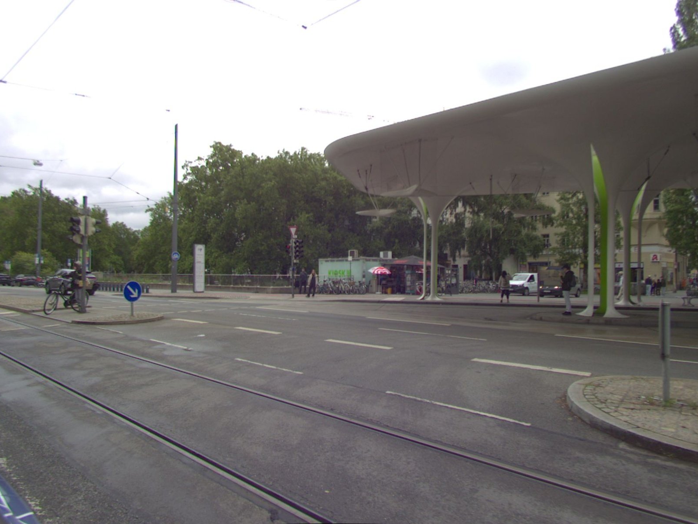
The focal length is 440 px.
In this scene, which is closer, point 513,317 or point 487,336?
point 487,336

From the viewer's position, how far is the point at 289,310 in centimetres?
1780

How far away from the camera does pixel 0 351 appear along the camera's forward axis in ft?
25.2

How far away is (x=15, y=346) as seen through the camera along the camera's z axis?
8116 millimetres

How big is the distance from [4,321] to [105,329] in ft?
14.7

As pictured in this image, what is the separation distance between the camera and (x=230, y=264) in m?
63.2

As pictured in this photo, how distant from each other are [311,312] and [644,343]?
10634 millimetres

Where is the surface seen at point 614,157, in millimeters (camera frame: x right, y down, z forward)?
(8909, -3414, 14964)

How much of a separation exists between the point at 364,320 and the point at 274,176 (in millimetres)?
60247

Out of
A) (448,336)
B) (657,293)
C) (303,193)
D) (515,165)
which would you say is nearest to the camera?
(448,336)

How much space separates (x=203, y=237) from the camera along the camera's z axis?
71.6 metres

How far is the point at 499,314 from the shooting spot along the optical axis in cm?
1770

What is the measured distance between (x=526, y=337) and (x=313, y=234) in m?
52.3

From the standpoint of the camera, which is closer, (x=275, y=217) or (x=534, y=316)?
(x=534, y=316)

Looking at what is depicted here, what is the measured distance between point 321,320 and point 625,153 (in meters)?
11.4

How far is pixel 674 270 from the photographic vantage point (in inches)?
2123

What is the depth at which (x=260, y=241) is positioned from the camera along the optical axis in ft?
201

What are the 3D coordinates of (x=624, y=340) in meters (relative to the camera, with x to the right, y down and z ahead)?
(6.51, 1.81, 10.55)

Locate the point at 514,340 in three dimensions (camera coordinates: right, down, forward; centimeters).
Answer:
(366, 169, 976)

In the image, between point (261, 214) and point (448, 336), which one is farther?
point (261, 214)

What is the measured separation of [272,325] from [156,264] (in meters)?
74.6

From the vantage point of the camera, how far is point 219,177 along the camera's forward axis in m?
73.2

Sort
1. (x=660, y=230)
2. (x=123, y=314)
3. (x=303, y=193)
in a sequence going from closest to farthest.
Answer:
(x=123, y=314) → (x=660, y=230) → (x=303, y=193)
